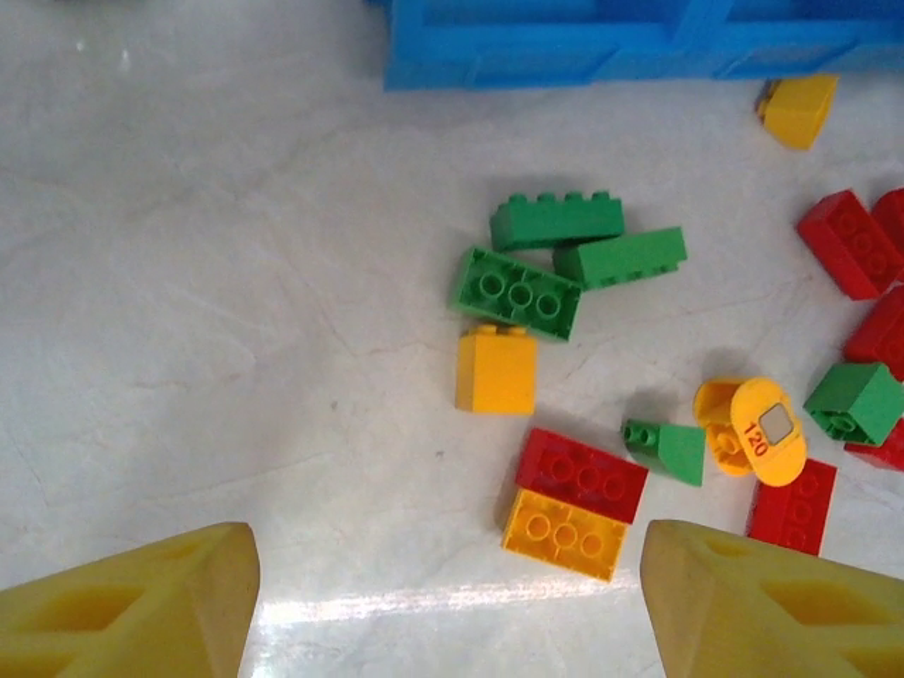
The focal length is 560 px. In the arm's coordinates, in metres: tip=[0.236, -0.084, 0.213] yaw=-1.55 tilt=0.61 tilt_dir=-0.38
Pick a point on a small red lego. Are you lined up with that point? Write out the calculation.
Small red lego: pixel (788, 514)
Spot straight below the gripper: (343, 446)
Gap right in the image ≈ 0.251 m
Gap up in the image ≈ -0.045 m
Image right, in the arm's axes = (cos(yaw), sin(yaw)) = (cos(-1.55), sin(-1.55)) = (0.021, -1.000)
Image up, in the arm's axes = (-sin(yaw), cos(yaw)) = (1.000, 0.021)
Move = gap right × image right + gap up × image up = 0.251 × (0.021, -1.000) + (-0.045) × (1.000, 0.021) = (-0.040, -0.252) m
New position = tip + move = (0.236, -0.084) + (-0.040, -0.252) = (0.196, -0.336) m
Length of the move = √((-0.040)² + (-0.252)²) = 0.255 m
Lined up (within 0.02 m)? 0.255 ≥ 0.02, so no
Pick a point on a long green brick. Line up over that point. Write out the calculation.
Long green brick: pixel (497, 288)
Spot straight below the gripper: (343, 446)
Gap right in the image ≈ 0.076 m
Gap up in the image ≈ 0.079 m
Image right, in the arm's axes = (cos(yaw), sin(yaw)) = (cos(-1.55), sin(-1.55)) = (0.021, -1.000)
Image up, in the arm's axes = (-sin(yaw), cos(yaw)) = (1.000, 0.021)
Move = gap right × image right + gap up × image up = 0.076 × (0.021, -1.000) + 0.079 × (1.000, 0.021) = (0.081, -0.074) m
New position = tip + move = (0.236, -0.084) + (0.081, -0.074) = (0.317, -0.158) m
Length of the move = √(0.081² + (-0.074)²) = 0.110 m
Already lined up (within 0.02 m)? 0.110 ≥ 0.02, so no
